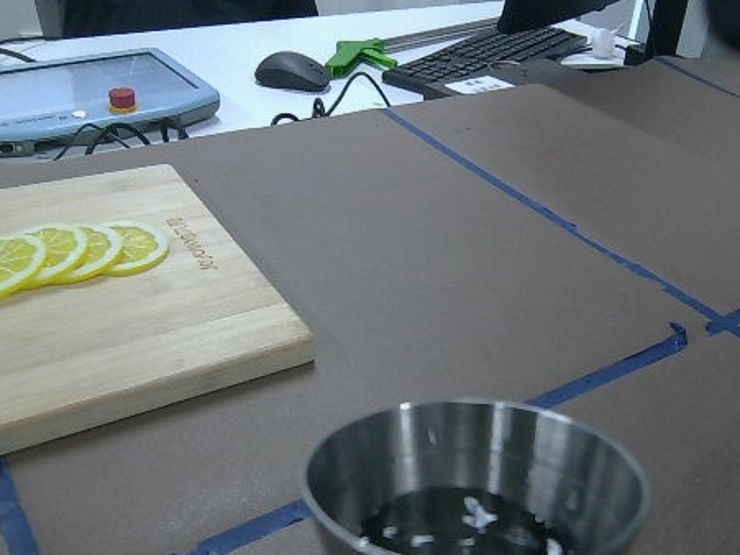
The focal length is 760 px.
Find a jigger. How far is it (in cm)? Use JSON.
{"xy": [479, 522], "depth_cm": 13.1}
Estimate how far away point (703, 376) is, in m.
0.421
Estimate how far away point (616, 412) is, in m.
0.391
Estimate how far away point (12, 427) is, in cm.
33.2
